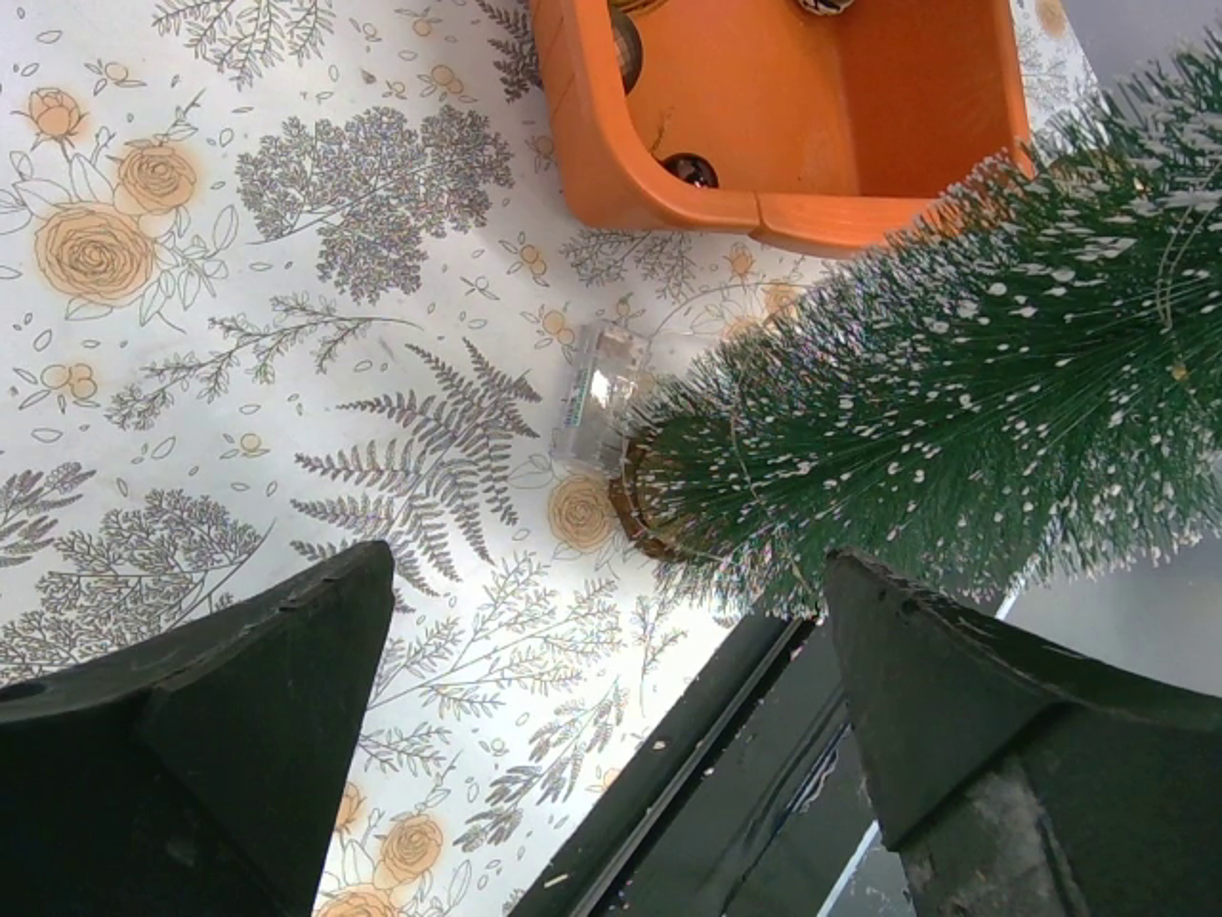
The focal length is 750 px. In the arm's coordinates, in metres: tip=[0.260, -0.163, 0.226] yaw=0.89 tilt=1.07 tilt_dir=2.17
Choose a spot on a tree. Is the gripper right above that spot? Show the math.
Tree: pixel (982, 409)
Where the gripper would land: (387, 559)
Gap right in the image ≈ 0.088 m
Gap up in the image ≈ 0.036 m
Image right, in the arm's axes = (cos(yaw), sin(yaw)) = (cos(0.89), sin(0.89)) = (0.629, 0.777)
Image up, in the arm's axes = (-sin(yaw), cos(yaw)) = (-0.777, 0.629)
Move = gap right * image right + gap up * image up = 0.088 * (0.629, 0.777) + 0.036 * (-0.777, 0.629) = (0.027, 0.091) m
Target = tip + move = (0.260, -0.163) + (0.027, 0.091) = (0.287, -0.072) m
Length of the move = sqrt(0.027^2 + 0.091^2) = 0.095 m
Lined up (within 0.02 m)? 0.095 >= 0.02, so no
